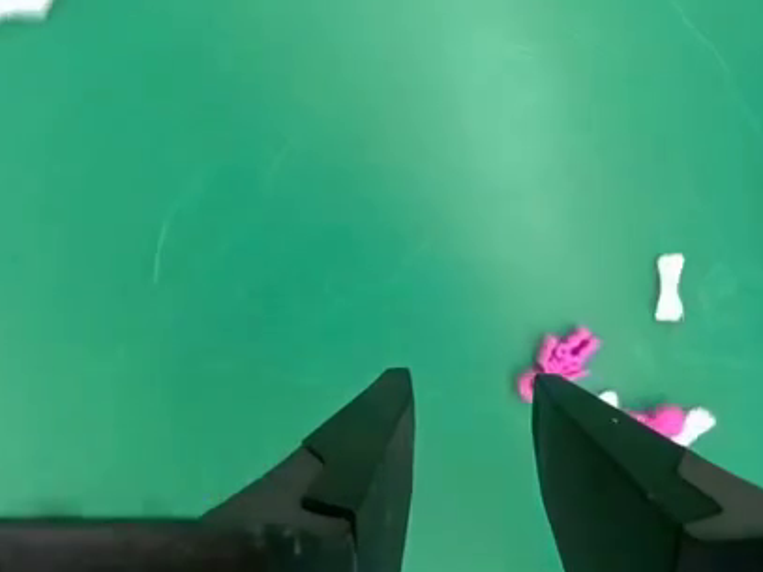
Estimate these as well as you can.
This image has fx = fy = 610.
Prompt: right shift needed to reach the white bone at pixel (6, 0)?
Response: no

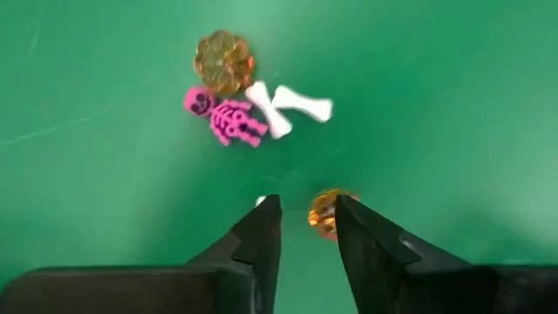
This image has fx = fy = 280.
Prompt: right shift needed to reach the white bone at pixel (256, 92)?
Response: no

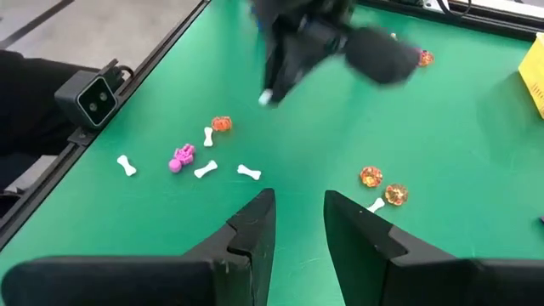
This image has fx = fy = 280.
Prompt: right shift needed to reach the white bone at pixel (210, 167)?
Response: no

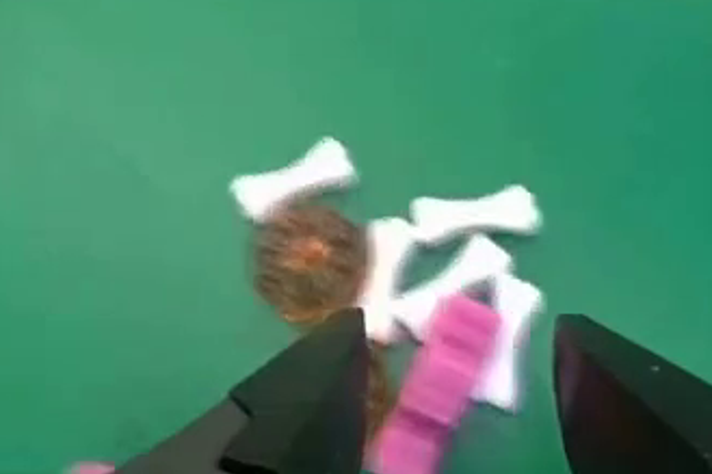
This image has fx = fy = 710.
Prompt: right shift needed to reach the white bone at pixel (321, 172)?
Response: no

